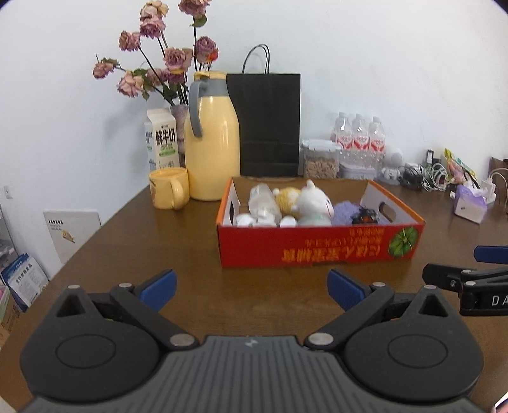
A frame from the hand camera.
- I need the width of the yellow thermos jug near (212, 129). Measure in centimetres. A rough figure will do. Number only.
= 13
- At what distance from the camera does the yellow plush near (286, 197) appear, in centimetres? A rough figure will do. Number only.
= 43
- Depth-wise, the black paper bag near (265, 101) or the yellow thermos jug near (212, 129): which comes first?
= yellow thermos jug
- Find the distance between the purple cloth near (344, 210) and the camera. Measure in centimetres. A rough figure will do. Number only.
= 44
